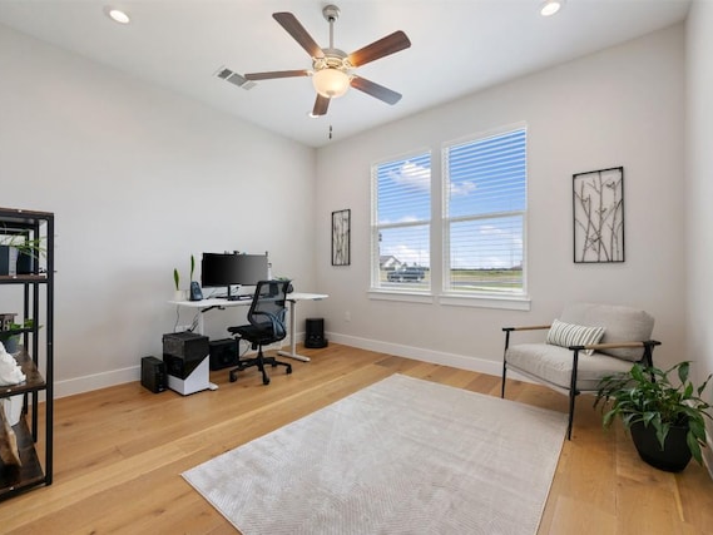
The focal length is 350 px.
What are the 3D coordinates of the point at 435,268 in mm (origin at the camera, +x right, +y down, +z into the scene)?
(919, 15, 4072)

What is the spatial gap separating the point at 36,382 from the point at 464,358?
348cm

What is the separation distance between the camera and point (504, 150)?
3588 mm

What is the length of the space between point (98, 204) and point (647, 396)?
4382 millimetres

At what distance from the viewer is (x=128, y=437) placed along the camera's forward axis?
226 centimetres

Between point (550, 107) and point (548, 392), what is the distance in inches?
104

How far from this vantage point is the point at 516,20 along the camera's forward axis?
2.61 metres

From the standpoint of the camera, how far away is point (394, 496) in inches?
67.5

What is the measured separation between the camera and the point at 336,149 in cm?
507

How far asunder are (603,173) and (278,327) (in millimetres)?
3263

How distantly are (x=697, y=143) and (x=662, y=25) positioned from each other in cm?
109

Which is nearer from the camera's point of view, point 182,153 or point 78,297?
point 78,297

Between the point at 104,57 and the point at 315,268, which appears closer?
the point at 104,57

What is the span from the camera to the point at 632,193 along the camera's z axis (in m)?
2.87

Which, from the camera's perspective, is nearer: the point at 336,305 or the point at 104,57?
the point at 104,57

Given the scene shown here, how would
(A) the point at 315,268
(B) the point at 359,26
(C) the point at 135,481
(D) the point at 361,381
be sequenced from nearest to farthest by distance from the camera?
(C) the point at 135,481 → (B) the point at 359,26 → (D) the point at 361,381 → (A) the point at 315,268

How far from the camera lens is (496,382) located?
3.36m

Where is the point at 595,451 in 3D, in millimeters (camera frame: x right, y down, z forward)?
(1475, 1138, 2163)

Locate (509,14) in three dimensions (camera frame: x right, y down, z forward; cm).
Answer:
(111, -185, 254)

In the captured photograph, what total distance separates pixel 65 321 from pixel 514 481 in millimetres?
3582

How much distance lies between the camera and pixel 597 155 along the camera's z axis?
303 centimetres

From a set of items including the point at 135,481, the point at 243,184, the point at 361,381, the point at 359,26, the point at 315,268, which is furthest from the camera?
the point at 315,268

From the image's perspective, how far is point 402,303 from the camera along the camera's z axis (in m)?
4.34
